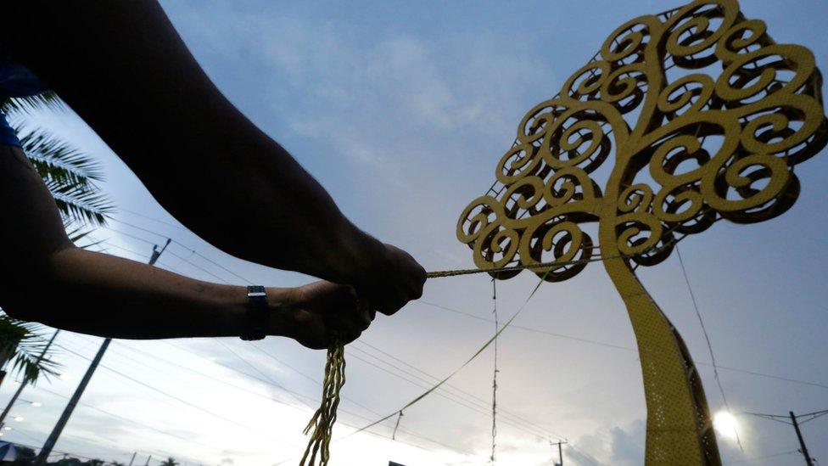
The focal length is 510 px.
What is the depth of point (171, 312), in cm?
52.6
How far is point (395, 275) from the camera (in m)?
0.46
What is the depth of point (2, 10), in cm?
27.2
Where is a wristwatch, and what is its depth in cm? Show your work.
Pixel: (255, 314)
Edges: (254, 339), (258, 286)
Span in pixels = √((258 - 254)² + (339 - 286)²) = 53 px
Physical span ≈ 6.0 cm
Depth = focal length · physical span / span in pixels = 510 · 6.0 / 53 = 57.7 cm
